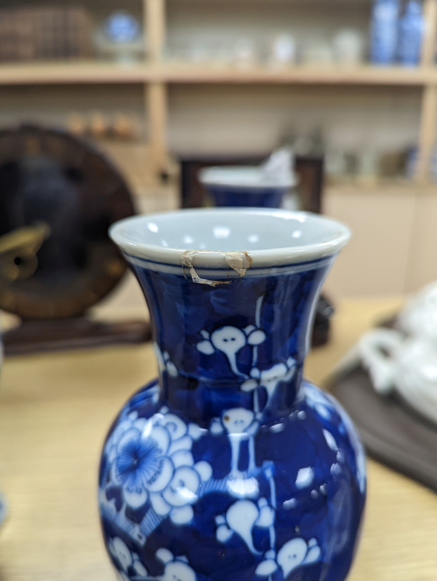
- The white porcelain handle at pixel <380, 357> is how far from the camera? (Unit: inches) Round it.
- The depth is 15 inches.
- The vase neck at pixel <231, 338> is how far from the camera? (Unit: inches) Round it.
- The depth is 9 inches.
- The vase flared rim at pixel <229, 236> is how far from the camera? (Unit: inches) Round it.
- The depth is 11 inches.
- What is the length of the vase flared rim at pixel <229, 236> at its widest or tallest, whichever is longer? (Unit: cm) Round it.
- Roughly 9 centimetres at its longest.
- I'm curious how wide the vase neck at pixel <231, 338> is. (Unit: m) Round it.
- Somewhere near 0.05 metres.
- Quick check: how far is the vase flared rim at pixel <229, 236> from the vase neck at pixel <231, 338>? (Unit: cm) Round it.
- Approximately 6 centimetres.
